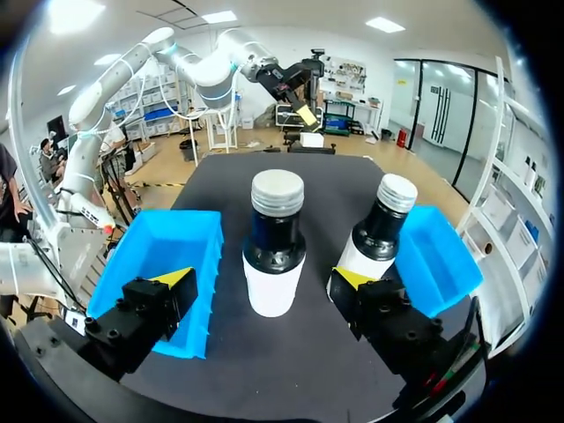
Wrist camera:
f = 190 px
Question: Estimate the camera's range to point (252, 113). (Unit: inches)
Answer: 147.4 inches

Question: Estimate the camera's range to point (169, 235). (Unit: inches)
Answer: 12.7 inches

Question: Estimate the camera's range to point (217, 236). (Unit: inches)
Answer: 11.0 inches

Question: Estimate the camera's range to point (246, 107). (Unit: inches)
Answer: 144.2 inches

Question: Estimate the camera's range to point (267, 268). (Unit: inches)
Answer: 6.1 inches

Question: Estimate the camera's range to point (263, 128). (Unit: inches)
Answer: 145.7 inches

